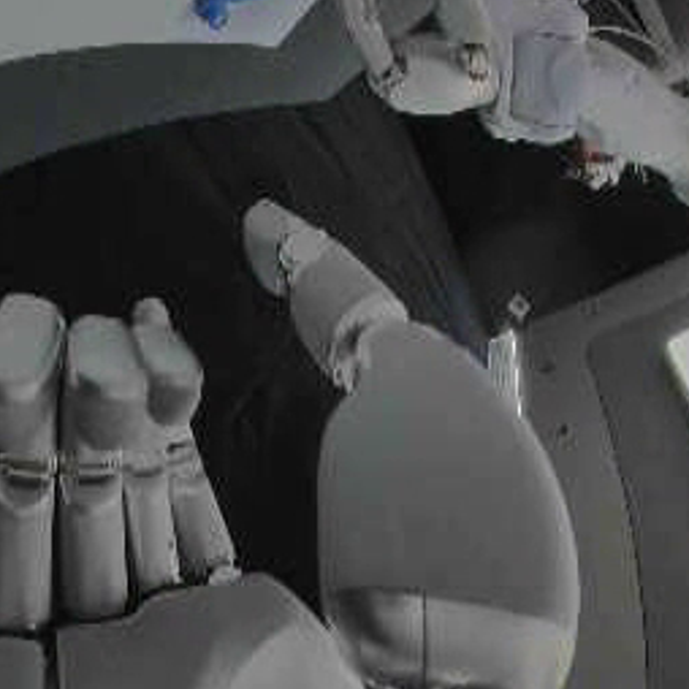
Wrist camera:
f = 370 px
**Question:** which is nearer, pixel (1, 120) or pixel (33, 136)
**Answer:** pixel (1, 120)

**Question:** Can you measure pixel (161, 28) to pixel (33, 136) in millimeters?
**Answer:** 116

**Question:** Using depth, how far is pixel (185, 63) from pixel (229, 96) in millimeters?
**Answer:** 142

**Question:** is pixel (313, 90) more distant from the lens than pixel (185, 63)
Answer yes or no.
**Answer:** Yes.

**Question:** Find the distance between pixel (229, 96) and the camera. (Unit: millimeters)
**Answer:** 409

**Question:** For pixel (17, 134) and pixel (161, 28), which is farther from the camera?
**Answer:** pixel (161, 28)

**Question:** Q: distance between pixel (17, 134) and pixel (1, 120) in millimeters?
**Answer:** 24

